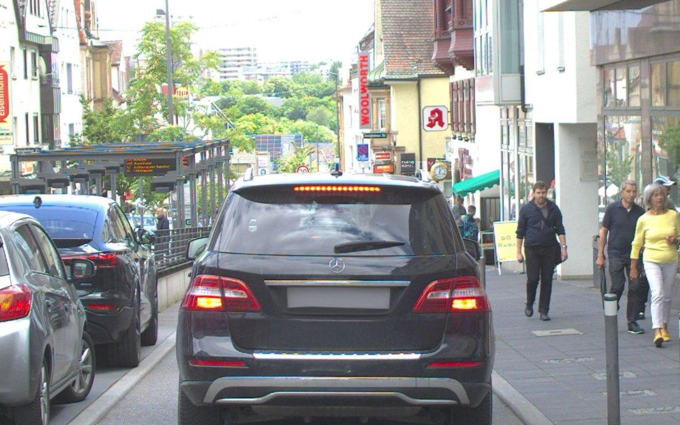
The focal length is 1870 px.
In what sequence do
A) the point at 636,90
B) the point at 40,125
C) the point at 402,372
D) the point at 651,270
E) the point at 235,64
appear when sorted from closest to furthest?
1. the point at 402,372
2. the point at 651,270
3. the point at 636,90
4. the point at 235,64
5. the point at 40,125

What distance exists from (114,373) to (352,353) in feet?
22.3

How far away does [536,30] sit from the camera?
3915 centimetres

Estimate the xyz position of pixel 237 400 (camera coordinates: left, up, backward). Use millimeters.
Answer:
(579, -1055, -10564)

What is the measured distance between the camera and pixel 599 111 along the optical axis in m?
32.3

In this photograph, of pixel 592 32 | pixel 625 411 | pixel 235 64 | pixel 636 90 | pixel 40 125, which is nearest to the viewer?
pixel 625 411

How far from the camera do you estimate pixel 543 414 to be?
45.0ft

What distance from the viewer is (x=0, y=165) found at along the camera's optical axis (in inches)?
2656

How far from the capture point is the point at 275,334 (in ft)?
34.9

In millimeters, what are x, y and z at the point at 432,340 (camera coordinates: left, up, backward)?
(-525, -725, -10645)

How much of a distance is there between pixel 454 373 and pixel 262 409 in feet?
3.62

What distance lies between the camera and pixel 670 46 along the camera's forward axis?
24230 mm

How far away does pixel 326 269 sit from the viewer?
34.8 ft

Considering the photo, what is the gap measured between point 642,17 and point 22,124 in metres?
44.3

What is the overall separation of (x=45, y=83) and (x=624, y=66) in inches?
2147

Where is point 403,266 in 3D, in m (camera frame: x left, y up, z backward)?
(-0.36, -0.30, -10.64)

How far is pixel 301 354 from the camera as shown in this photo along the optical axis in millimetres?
10602

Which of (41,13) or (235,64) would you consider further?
(41,13)

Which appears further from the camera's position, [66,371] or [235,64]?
[235,64]

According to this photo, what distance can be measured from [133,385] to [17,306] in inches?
171

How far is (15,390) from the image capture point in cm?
1148

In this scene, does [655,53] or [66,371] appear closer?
[66,371]

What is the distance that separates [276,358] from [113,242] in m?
6.49
